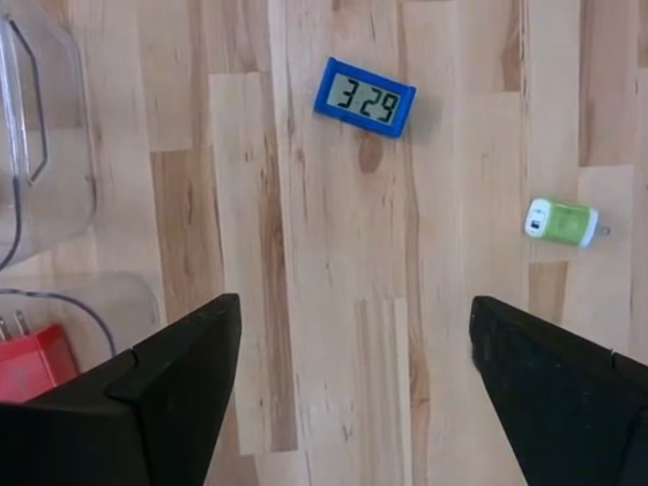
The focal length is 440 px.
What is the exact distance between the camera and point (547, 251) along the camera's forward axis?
33.0 cm

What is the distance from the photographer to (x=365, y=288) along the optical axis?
322 millimetres

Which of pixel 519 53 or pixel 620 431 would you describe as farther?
pixel 519 53

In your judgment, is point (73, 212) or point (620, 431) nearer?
point (620, 431)

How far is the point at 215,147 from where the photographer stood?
30.2 cm

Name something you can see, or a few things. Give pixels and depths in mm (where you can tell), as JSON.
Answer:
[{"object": "red plug", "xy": [23, 367], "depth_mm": 277}, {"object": "blue clock", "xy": [363, 99], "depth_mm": 295}, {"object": "green charger", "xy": [562, 222], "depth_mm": 299}, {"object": "clear tray", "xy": [10, 203]}]

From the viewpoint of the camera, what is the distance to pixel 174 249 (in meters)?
0.307

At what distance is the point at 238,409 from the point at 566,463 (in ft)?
0.940

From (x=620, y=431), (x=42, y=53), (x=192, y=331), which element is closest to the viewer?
(x=620, y=431)

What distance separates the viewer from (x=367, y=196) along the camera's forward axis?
0.315m

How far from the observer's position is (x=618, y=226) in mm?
333

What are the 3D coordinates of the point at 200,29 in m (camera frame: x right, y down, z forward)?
(-0.083, -0.144, 0.292)

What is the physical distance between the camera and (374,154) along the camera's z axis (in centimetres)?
31.2

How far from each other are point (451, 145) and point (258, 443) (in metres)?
0.264

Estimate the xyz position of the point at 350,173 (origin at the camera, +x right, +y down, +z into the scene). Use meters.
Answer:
(0.018, -0.049, 0.312)

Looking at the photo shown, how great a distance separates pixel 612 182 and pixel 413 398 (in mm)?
221

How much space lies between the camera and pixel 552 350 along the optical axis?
0.250ft

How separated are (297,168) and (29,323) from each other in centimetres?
22.0
